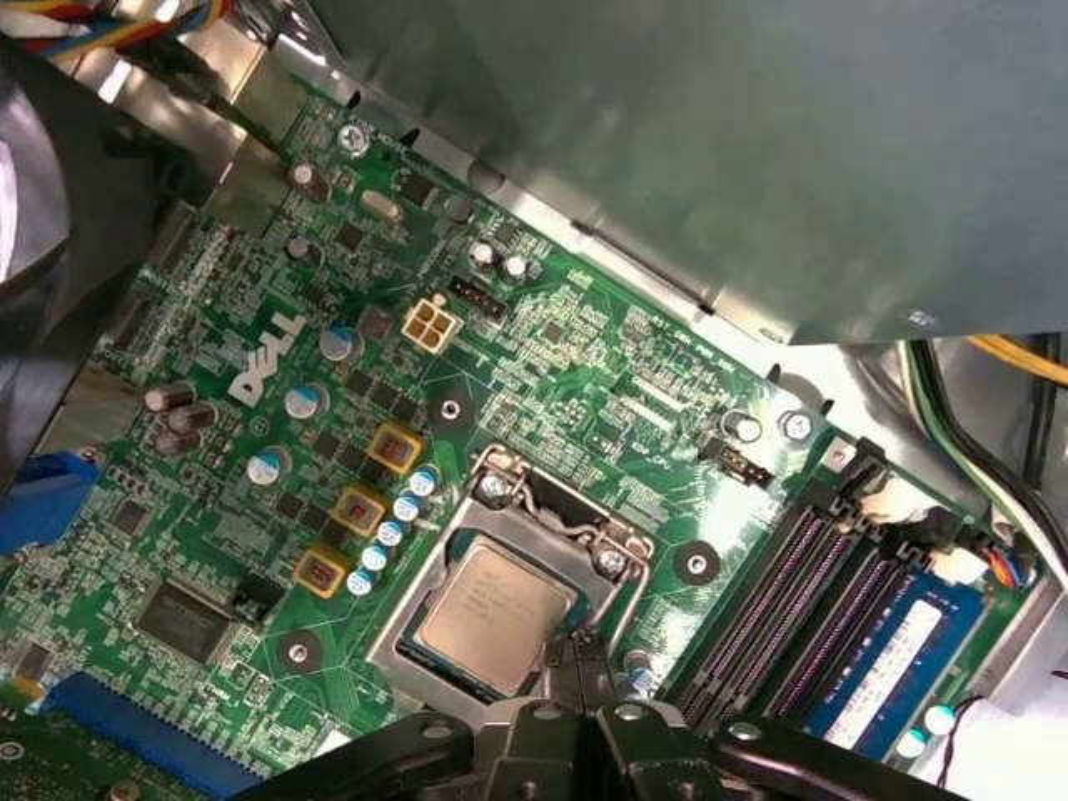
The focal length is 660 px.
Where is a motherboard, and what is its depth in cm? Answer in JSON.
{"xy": [424, 449], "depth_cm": 16.8}
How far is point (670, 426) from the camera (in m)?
0.17
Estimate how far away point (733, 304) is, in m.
0.16
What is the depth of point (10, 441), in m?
0.12
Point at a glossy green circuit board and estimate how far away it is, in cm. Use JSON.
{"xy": [588, 379], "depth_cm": 16.9}
